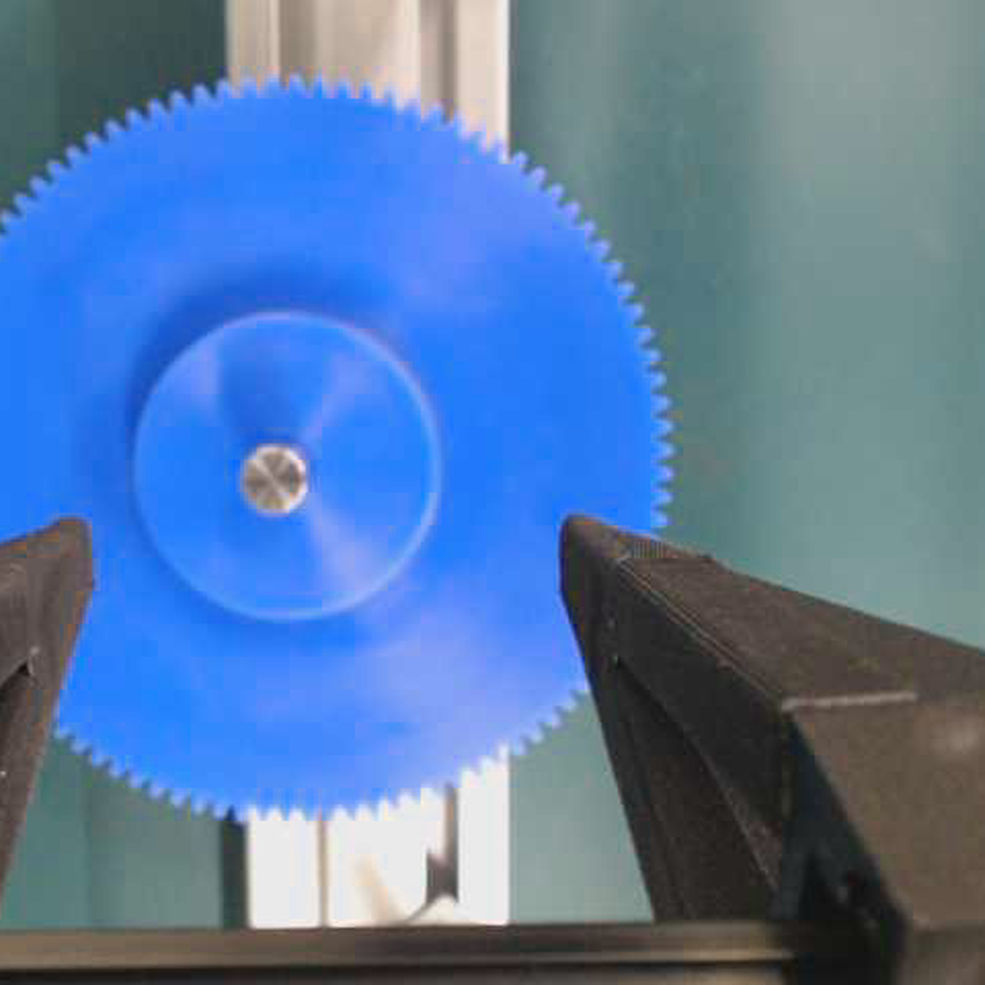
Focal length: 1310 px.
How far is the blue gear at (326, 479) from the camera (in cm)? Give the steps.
True span ≈ 14.4 cm
Endpoints: (104, 140), (500, 744)
Span in pixels = sqrt((500 - 104)^2 + (744 - 140)^2) = 722 px
Depth = focal length * true span / span in pixels = 1310 * 14.4 / 722 = 26.1 cm
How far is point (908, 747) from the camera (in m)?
0.093
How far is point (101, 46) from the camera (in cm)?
29.9
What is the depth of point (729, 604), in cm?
12.4
